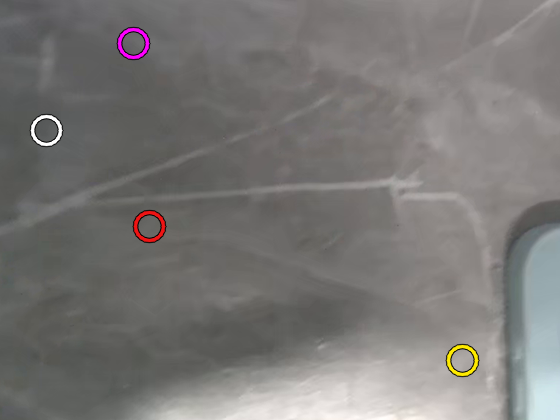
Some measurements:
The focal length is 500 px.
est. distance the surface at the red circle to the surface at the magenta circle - 3.9 cm
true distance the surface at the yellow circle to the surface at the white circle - 12.6 cm
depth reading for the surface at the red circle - 12.9 cm
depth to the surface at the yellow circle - 14.6 cm
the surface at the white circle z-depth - 12.5 cm
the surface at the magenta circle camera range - 12.8 cm
